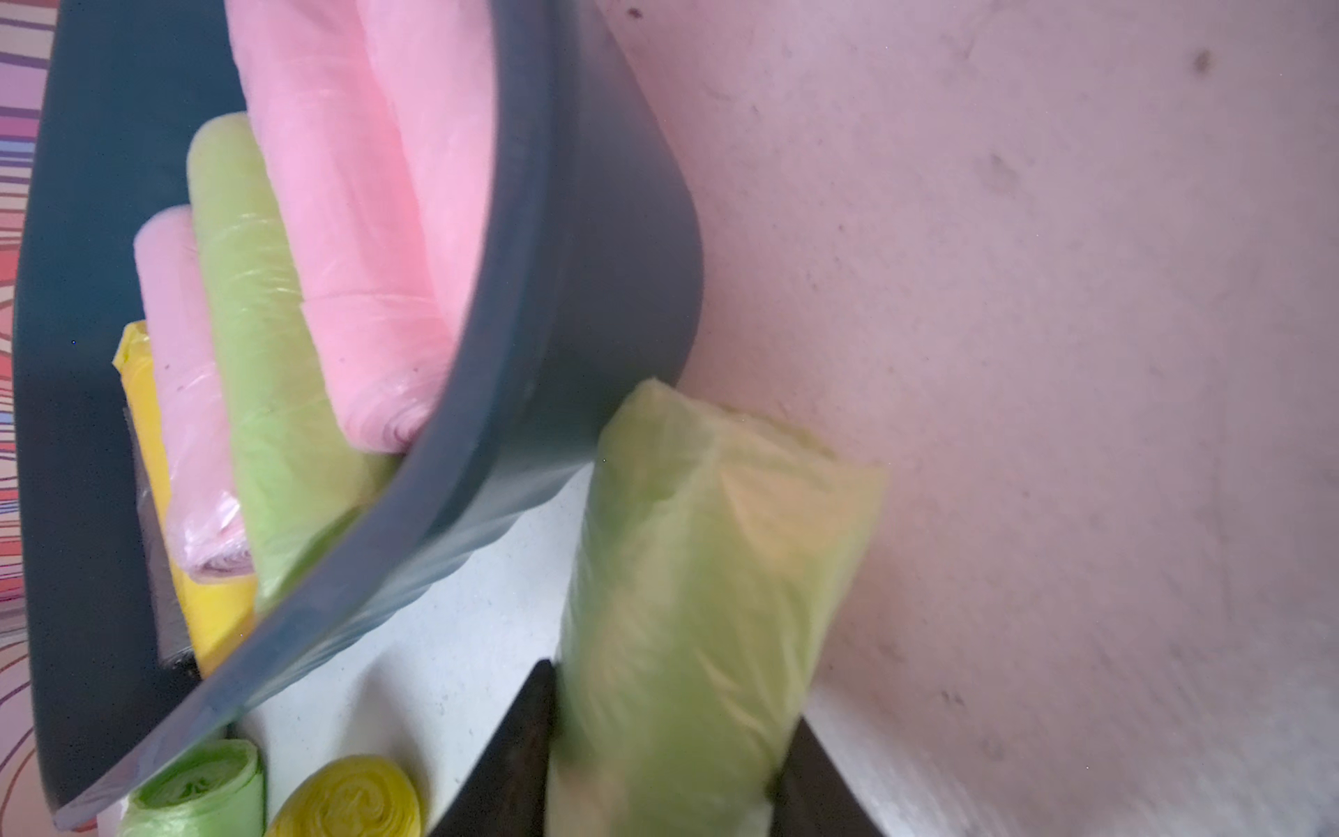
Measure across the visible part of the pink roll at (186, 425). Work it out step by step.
Actual span ≈ 13.1 cm
Edges: (152, 218), (213, 581)
Span in pixels = √((213 − 152)² + (581 − 218)²) = 368 px
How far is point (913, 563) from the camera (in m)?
0.091
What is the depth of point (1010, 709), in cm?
8.3
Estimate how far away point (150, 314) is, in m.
0.176
